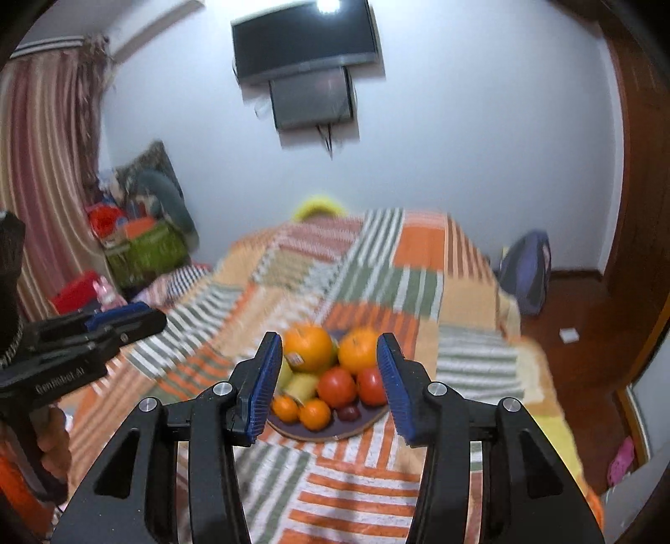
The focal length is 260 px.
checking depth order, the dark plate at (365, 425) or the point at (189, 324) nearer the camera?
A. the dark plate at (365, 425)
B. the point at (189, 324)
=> A
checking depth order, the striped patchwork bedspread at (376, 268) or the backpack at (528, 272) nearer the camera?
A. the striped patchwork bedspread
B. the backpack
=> A
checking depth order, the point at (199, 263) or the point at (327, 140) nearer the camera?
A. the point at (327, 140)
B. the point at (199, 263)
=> A
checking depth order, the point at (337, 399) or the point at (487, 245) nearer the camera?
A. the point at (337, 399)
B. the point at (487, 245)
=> A
